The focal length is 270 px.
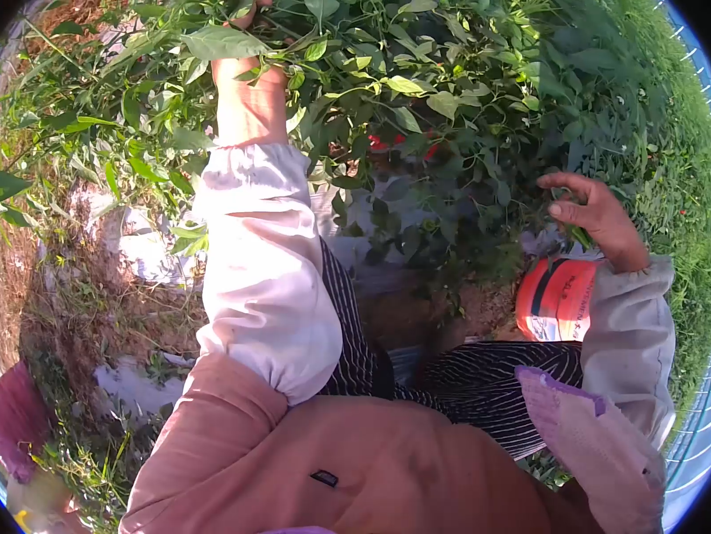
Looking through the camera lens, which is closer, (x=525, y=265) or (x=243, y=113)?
(x=243, y=113)

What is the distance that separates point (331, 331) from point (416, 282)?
0.430 m

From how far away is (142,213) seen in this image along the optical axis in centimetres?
49.1

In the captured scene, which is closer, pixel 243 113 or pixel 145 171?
pixel 243 113

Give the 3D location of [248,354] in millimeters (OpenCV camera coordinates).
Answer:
(-84, 69, 196)

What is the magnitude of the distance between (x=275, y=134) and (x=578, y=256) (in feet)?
2.980

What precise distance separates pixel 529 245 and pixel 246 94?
0.749 m

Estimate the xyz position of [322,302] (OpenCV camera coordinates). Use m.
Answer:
(-0.030, 0.031, 0.241)

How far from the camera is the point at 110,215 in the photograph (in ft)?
1.580

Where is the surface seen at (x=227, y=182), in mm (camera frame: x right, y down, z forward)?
(-104, -70, 198)

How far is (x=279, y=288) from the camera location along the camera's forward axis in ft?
0.731

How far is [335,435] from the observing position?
0.653 feet

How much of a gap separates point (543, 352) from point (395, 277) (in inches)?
14.31

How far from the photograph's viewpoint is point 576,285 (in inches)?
19.38

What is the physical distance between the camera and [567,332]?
0.486 meters

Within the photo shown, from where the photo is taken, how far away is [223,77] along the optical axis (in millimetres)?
173

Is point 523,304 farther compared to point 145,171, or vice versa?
point 523,304

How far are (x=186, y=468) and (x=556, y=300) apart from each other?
29.27 inches

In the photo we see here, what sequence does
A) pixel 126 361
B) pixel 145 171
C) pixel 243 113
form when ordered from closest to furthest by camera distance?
pixel 243 113 < pixel 145 171 < pixel 126 361

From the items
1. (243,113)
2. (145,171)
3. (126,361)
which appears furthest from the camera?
(126,361)

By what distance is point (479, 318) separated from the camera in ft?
2.267

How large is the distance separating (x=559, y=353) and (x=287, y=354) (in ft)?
1.247

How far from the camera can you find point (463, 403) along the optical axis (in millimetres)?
376
